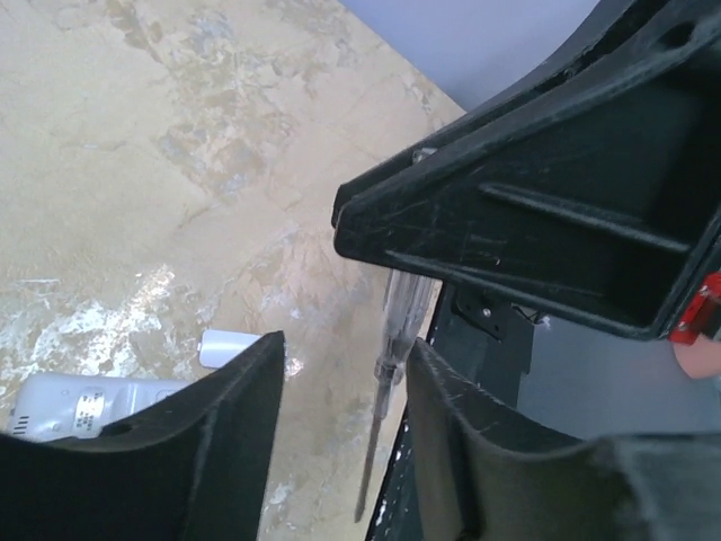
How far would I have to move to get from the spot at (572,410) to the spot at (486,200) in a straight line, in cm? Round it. 46 centimetres
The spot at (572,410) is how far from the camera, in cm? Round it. 48 centimetres
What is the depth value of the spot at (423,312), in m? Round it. 0.12 metres
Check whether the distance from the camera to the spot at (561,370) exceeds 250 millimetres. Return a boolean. true
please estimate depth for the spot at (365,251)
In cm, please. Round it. 11 centimetres
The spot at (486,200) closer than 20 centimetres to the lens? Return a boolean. true
